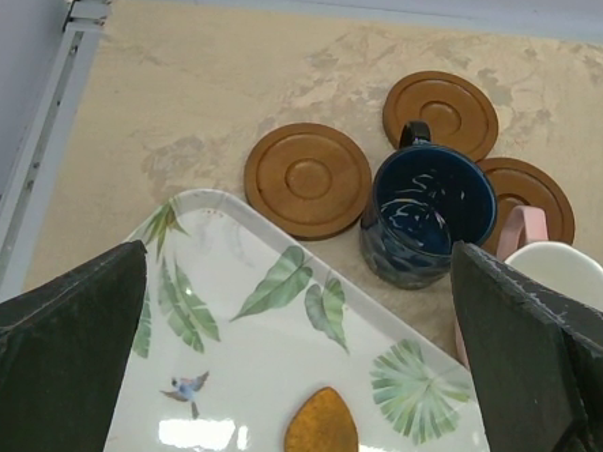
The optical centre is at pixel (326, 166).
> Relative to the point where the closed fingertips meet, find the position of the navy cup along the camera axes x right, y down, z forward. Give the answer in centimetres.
(9.3, 0.1, 27.1)
